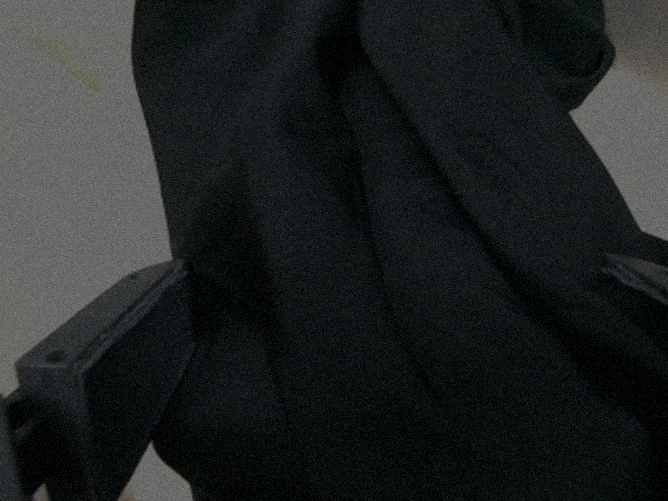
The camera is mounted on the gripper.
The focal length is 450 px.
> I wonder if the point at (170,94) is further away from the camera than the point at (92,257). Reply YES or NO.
NO
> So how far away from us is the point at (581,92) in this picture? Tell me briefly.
The point at (581,92) sits 0.127 m from the camera.
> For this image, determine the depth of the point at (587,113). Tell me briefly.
The point at (587,113) sits 0.132 m from the camera.
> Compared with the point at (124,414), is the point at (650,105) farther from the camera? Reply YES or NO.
YES
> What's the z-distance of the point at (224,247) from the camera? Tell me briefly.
Measured from the camera, the point at (224,247) is 0.100 m away.
